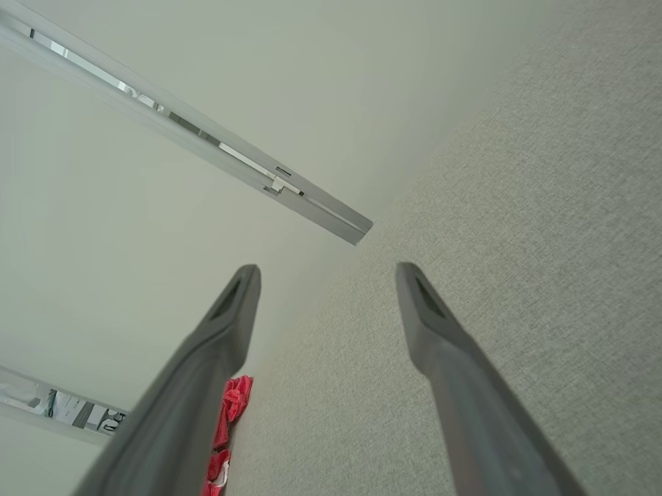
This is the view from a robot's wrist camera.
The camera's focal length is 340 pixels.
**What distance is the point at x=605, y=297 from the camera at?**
0.179 m from the camera.

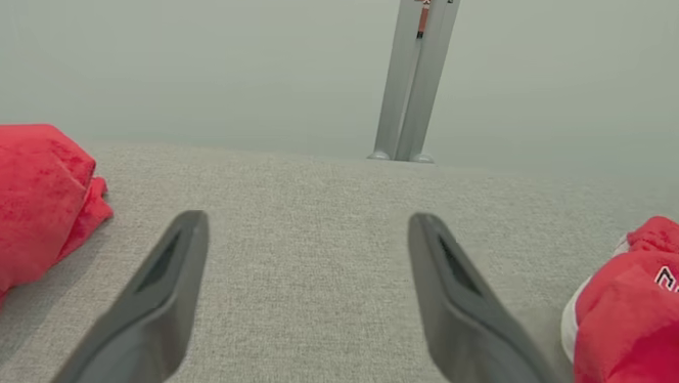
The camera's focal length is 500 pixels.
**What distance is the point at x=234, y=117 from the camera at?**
0.727 m from the camera.

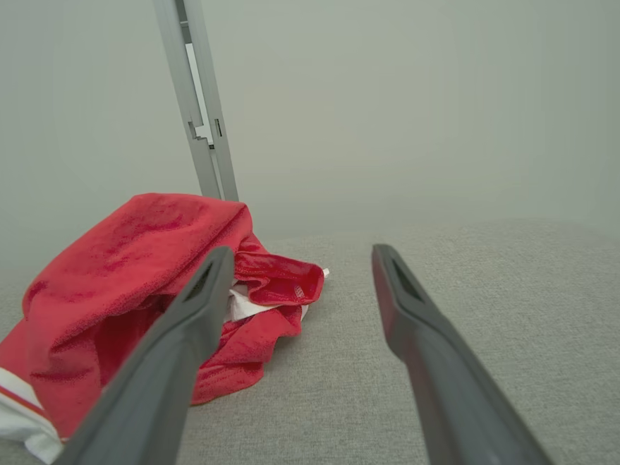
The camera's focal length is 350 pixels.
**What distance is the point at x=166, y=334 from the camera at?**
0.075 m from the camera.

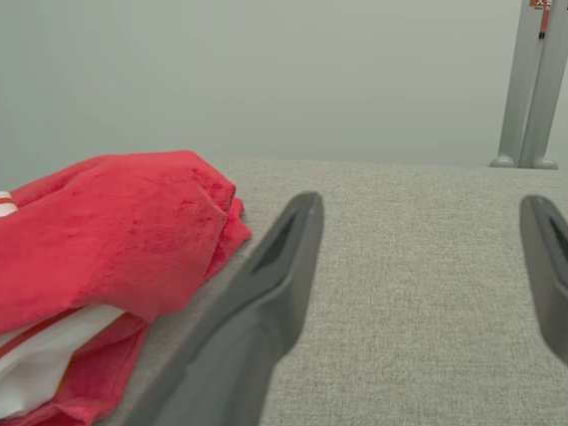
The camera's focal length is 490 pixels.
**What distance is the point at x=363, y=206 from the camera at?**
0.371 m from the camera.

